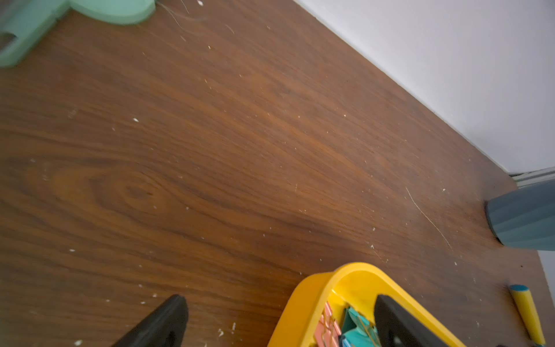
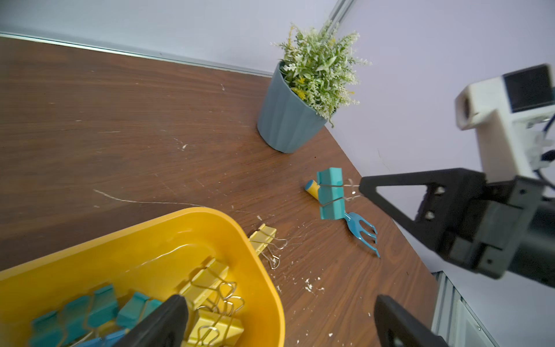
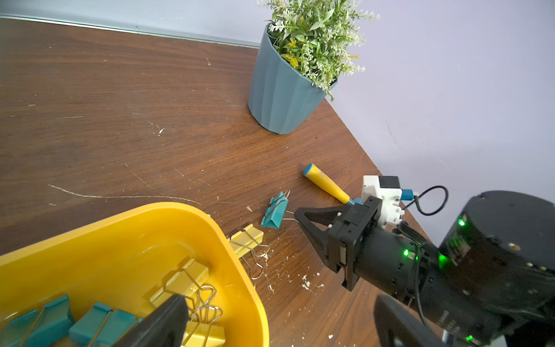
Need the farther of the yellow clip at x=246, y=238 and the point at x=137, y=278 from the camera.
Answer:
the yellow clip at x=246, y=238
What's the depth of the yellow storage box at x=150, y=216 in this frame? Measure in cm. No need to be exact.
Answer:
roughly 17 cm
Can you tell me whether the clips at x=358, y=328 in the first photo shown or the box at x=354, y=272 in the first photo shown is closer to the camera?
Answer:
the box
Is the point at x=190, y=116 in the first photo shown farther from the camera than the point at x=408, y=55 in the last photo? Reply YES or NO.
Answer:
NO
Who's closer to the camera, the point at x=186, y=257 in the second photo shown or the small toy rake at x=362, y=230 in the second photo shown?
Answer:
the point at x=186, y=257 in the second photo shown
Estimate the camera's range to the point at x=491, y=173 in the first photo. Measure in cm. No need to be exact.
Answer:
roughly 54 cm
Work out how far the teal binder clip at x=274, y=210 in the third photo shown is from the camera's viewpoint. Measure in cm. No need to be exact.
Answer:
roughly 29 cm
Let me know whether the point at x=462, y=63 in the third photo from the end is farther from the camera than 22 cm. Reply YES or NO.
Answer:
YES
